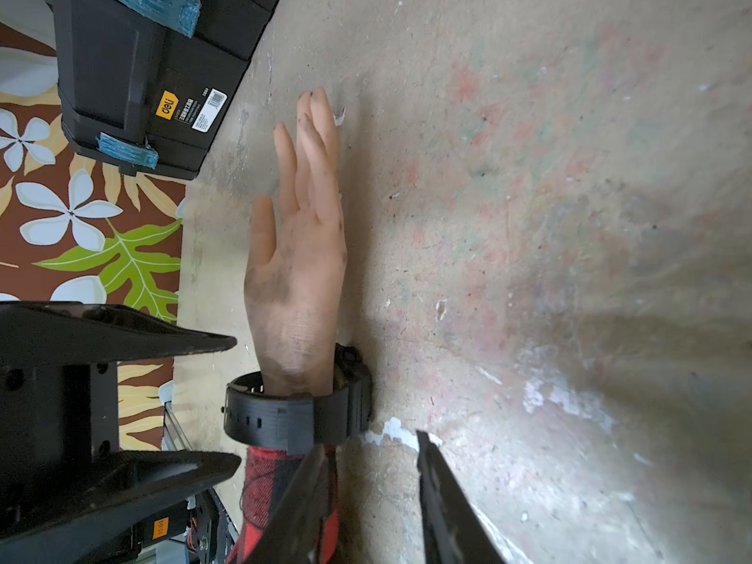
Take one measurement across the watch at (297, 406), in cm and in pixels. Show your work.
Real size ≈ 8.1 cm
Edges: (225, 431), (370, 383)
Size in the image = √((370 − 225)² + (431 − 383)²) = 153 px
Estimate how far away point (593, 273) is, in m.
0.112
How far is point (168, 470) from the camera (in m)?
0.157
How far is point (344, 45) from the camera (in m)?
0.242
